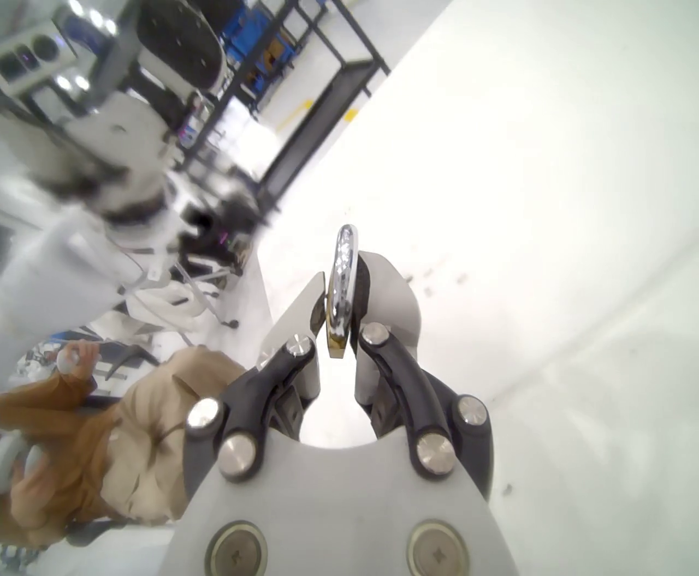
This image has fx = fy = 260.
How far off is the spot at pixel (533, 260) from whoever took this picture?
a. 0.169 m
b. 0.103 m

a. 0.169 m

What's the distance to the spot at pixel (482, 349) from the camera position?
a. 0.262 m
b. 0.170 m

b. 0.170 m

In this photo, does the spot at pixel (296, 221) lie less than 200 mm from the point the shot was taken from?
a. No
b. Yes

a. No

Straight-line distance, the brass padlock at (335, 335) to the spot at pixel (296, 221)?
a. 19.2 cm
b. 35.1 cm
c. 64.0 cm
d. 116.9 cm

b. 35.1 cm

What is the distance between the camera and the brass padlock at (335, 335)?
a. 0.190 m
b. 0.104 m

b. 0.104 m

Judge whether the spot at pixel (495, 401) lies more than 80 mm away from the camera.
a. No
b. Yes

b. Yes

